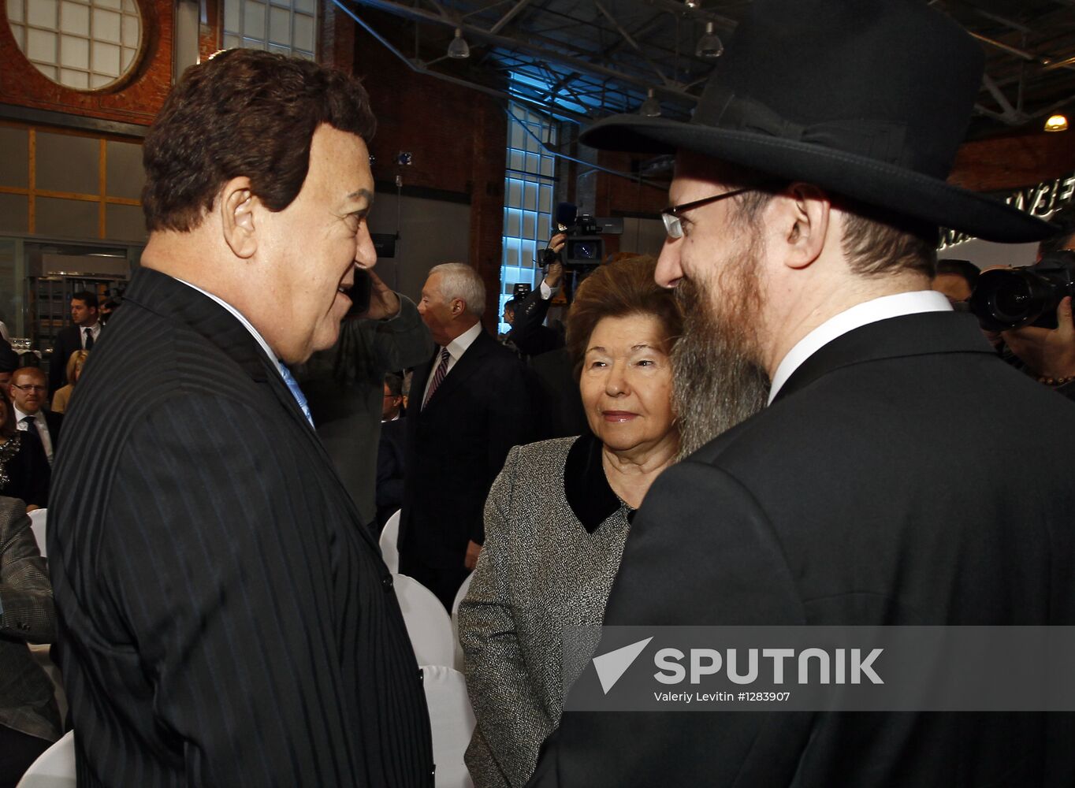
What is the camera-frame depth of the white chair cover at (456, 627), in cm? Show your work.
Opposite edges: (470, 573), (459, 671)
Actual size across the view ≈ 35.6 cm
Apparent size = √((470 − 459)² + (671 − 573)²) = 99 px
Focal length ≈ 790 px
Distance = focal length × actual size / apparent size = 790 × 35.6 / 99 = 284.1 cm
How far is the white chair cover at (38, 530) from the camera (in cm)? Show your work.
Opposite edges: (41, 508), (44, 557)
Actual size across the view ≈ 22.2 cm
Apparent size = √((44 − 41)² + (557 − 508)²) = 49 px
Distance = focal length × actual size / apparent size = 790 × 22.2 / 49 = 357.9 cm
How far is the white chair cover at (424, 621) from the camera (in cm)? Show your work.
Opposite edges: (408, 577), (438, 666)
Actual size across the view ≈ 33.0 cm
Apparent size = √((438 − 408)² + (666 − 577)²) = 94 px
Distance = focal length × actual size / apparent size = 790 × 33.0 / 94 = 277.3 cm
